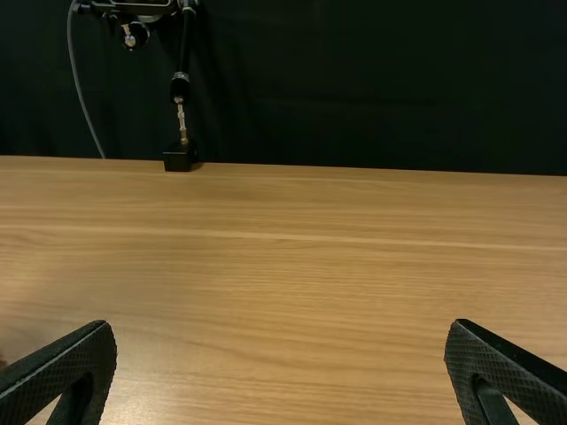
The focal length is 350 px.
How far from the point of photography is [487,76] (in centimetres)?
59.4

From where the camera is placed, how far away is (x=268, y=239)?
1.369ft

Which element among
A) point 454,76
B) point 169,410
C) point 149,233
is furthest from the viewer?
point 454,76

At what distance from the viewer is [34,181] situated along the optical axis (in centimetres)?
56.5

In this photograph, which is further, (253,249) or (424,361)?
(253,249)

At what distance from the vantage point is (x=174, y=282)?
1.143 ft

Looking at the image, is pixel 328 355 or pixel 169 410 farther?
pixel 328 355

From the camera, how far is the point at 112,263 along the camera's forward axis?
376 millimetres

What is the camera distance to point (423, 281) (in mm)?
353

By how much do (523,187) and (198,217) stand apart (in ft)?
1.695

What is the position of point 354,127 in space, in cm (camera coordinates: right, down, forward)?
(14.8, -16.9, 66.4)

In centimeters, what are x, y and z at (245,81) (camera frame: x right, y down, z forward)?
(-6.1, -25.1, 64.9)

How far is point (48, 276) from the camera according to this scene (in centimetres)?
35.6

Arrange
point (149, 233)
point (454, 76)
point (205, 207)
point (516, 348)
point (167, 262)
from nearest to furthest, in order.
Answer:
point (516, 348) < point (167, 262) < point (149, 233) < point (205, 207) < point (454, 76)

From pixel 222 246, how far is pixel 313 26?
0.431m

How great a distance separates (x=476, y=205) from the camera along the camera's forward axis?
49.7 cm

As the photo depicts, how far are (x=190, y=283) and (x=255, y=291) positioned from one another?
67 millimetres

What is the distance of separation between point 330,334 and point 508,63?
0.580m

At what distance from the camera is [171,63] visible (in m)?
0.642

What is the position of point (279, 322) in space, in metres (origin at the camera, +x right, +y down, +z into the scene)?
(0.001, 0.096, 0.304)

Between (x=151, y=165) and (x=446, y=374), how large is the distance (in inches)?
21.81

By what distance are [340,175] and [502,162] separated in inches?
13.36

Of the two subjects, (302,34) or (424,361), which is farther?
(302,34)
